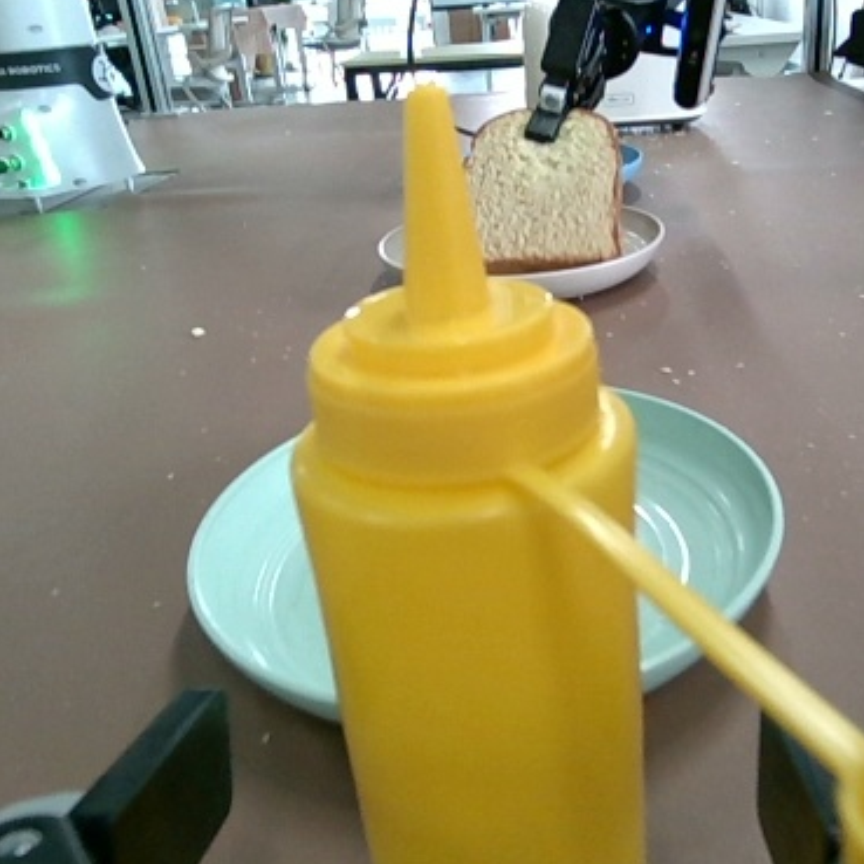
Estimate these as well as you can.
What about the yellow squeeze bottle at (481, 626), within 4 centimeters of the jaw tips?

No

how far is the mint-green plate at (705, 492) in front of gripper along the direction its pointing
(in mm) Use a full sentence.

Measured along the approach axis, the fingertips are short of the mint-green plate at (705, 492) by 177 millimeters.

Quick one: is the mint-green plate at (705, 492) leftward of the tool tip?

No

